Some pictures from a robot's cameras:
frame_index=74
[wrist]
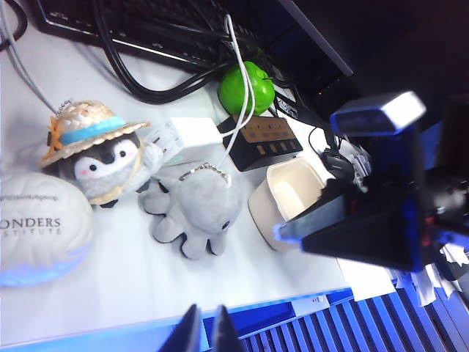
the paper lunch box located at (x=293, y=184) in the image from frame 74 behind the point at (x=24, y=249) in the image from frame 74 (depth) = 37.4 cm
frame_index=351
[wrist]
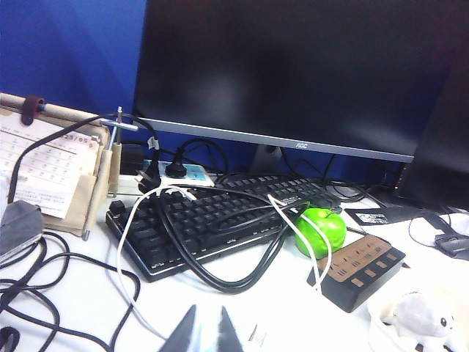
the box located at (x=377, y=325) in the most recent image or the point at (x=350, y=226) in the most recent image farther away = the point at (x=350, y=226) in the most recent image
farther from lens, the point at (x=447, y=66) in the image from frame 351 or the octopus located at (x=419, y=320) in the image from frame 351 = the point at (x=447, y=66) in the image from frame 351
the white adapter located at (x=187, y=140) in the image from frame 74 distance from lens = 30.4 cm
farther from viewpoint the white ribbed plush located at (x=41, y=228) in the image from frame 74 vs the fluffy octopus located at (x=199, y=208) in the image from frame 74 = the fluffy octopus
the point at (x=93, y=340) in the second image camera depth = 29.2 cm
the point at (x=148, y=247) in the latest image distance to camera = 40.1 cm
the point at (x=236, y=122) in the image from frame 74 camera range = 43.5 cm
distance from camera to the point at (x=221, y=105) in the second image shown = 54.0 cm
